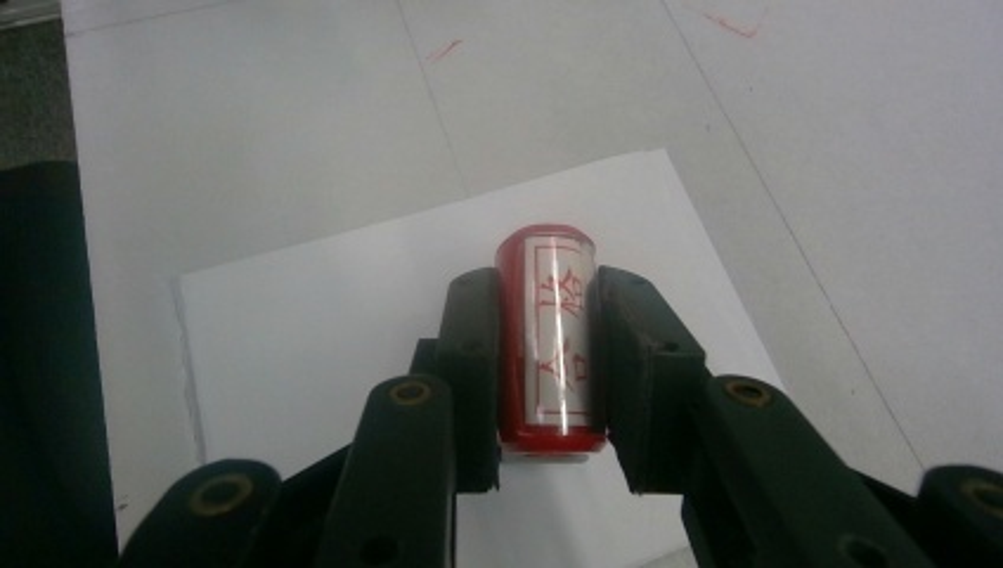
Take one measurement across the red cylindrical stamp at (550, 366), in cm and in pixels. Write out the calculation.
True size ~ 4.5 cm
Endpoints: (549, 225), (552, 455)
Size in the image = sqrt((552 - 549)**2 + (455 - 225)**2) = 230 px
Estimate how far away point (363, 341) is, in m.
0.138
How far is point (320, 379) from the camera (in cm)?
13.5
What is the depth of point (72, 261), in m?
0.200
